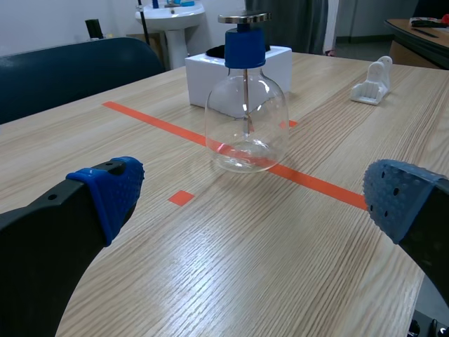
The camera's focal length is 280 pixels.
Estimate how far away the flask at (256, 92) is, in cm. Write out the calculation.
Actual span ≈ 7.5 cm
Endpoints: (210, 92), (283, 92)
Span in pixels = 283 - 210 = 73 px
Distance = focal length * actual span / span in pixels = 280 * 7.5 / 73 = 28.8 cm
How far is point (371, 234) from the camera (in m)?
0.229
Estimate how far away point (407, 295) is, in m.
0.184
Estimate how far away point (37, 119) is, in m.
0.464
